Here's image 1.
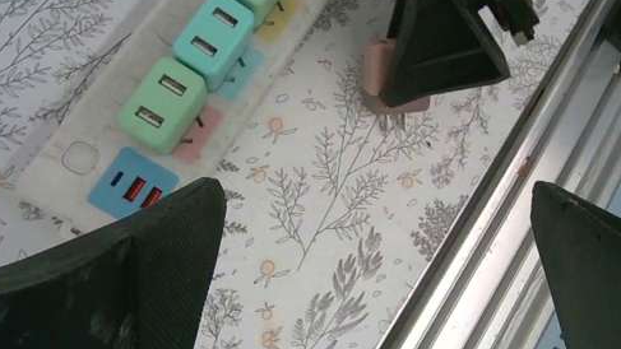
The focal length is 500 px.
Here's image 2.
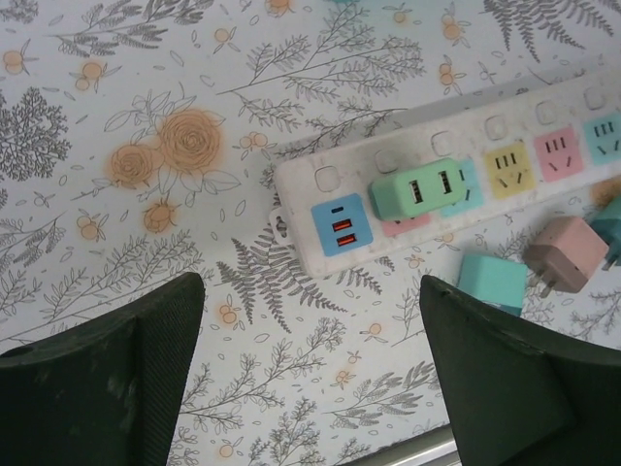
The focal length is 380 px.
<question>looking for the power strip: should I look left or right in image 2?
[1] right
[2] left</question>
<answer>1</answer>
